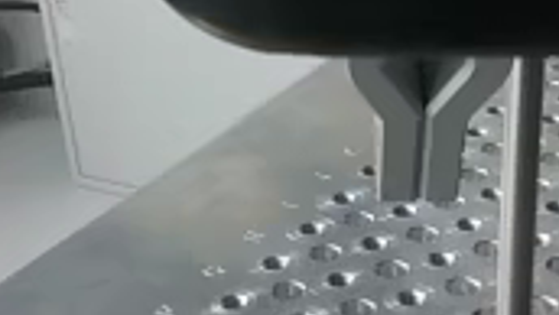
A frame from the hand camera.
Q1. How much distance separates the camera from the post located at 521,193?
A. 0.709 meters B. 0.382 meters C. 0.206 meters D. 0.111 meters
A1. C

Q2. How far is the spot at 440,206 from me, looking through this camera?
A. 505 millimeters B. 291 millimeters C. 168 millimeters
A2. B

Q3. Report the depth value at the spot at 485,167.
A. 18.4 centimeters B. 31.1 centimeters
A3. B

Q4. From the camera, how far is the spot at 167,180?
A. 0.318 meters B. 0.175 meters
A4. A

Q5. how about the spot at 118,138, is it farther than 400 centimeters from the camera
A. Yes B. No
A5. B

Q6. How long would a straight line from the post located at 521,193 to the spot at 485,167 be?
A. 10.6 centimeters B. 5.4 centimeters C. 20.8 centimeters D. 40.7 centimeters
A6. A

